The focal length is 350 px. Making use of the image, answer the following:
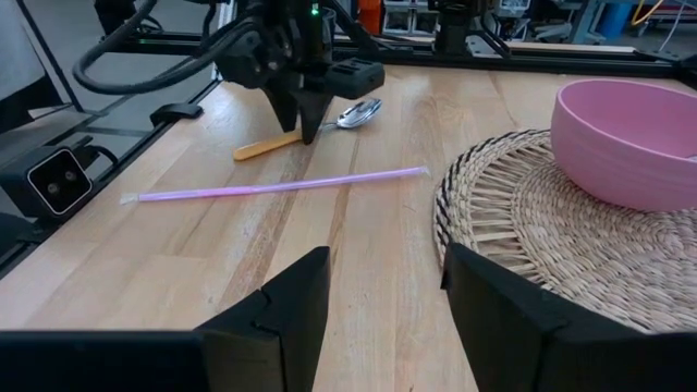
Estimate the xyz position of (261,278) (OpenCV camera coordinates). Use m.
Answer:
(-0.063, 0.057, 0.252)

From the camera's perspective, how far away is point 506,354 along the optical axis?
7.1cm

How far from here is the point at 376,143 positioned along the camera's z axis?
402mm

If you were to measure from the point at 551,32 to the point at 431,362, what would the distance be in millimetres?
3731

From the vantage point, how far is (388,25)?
2.104 metres

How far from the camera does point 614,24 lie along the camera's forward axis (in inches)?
128.39

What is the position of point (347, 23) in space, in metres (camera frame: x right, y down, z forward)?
(-0.004, -0.289, 0.582)

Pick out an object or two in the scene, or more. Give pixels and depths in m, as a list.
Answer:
- pink straw (273, 188): 0.332 m
- metal bowl (359, 112): 0.426 m

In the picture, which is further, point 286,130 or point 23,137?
point 23,137

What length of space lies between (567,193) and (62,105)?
2968mm

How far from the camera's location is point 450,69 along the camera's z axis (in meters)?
0.603

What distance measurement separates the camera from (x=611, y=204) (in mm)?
308

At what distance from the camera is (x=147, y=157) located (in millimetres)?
375

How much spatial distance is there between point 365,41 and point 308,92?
30.1 cm

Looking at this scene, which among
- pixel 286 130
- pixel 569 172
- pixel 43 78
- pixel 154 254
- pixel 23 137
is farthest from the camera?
pixel 43 78

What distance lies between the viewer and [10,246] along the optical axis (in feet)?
0.895

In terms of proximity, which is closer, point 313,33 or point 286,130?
point 313,33

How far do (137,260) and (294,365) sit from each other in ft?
0.809
